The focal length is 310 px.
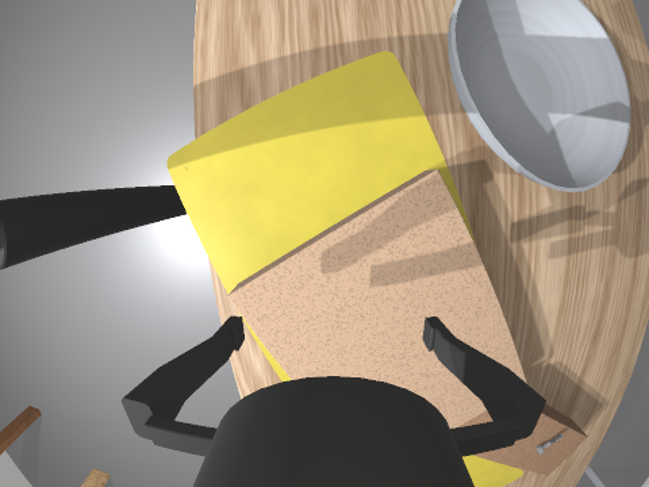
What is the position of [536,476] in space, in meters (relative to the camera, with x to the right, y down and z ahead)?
(0.334, 0.377, 0.309)

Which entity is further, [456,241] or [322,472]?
[456,241]

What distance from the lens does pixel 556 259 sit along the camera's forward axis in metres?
0.240

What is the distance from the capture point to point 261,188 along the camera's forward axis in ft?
0.769

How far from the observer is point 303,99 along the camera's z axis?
0.220 metres

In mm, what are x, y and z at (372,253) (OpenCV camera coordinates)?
(33, 7, 211)

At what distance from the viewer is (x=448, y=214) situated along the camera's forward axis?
204mm

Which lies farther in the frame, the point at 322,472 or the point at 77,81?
the point at 77,81

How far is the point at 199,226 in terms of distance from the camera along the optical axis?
241mm

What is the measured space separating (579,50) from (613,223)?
18.7 centimetres

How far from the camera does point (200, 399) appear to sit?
1291 millimetres

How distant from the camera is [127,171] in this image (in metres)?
1.089

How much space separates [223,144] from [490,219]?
0.229m

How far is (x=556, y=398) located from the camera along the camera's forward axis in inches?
10.79

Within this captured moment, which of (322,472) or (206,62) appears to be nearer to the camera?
(322,472)

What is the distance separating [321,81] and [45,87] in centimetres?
181.6

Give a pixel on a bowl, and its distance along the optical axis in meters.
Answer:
(541, 88), 0.206 meters

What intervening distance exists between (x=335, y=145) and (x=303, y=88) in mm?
53

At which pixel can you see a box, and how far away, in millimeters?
(383,298), 217 millimeters
